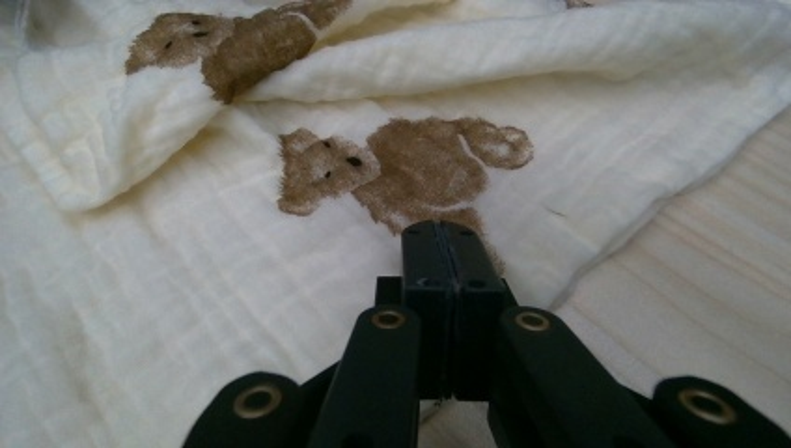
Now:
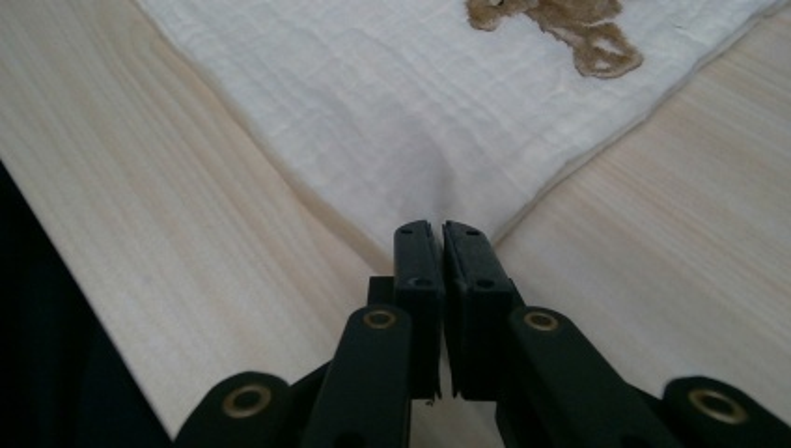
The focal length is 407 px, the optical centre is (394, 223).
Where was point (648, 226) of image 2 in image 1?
out of view
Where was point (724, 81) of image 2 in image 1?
hidden
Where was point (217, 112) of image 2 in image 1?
out of view
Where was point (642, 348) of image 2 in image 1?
out of view
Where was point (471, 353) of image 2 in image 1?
on the gripper
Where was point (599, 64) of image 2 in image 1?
hidden
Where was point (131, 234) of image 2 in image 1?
out of view
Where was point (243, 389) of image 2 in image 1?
on the gripper
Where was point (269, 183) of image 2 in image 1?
out of view
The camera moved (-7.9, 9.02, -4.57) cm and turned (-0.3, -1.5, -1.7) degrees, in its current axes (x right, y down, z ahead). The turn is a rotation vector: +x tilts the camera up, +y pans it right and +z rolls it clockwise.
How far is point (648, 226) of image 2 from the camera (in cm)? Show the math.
Same point in image 1: out of view, so can't triangulate
Depth by eye ~ 12.5 cm
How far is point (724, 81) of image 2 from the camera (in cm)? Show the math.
Same point in image 1: hidden, so can't triangulate
Depth by eye ~ 14.8 cm
